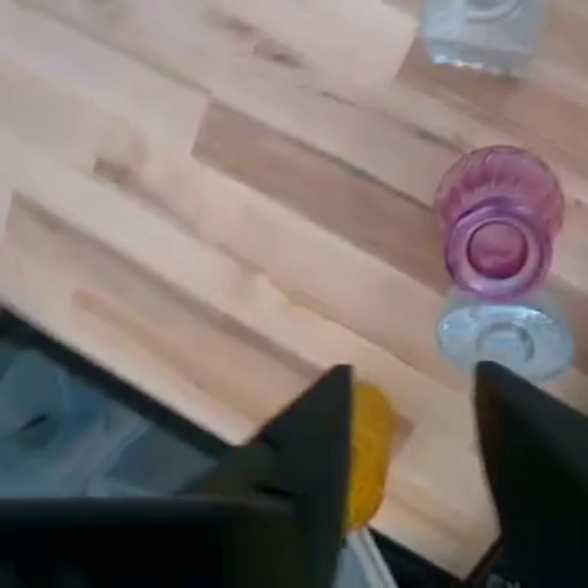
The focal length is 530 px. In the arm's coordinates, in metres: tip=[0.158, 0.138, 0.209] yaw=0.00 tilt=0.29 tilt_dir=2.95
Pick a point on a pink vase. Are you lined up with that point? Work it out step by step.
Pink vase: at (502, 211)
Spot straight below the gripper: (467, 264)
Error right in the picture ~ 0.011 m
Error up in the picture ~ 0.020 m
Picture right, in the arm's axes = (cos(yaw), sin(yaw)) = (cos(0.00), sin(0.00)) = (1.000, 0.000)
Picture up, in the arm's axes = (-sin(yaw), cos(yaw)) = (0.000, 1.000)
Move = error right * picture right + error up * picture up = 0.011 * (1.000, 0.000) + 0.020 * (0.000, 1.000) = (0.011, 0.020) m
New position = tip + move = (0.158, 0.138) + (0.011, 0.020) = (0.169, 0.158) m
Length of the move = sqrt(0.011**2 + 0.020**2) = 0.023 m
Lined up (within 0.02 m)? 0.023 >= 0.02, so no
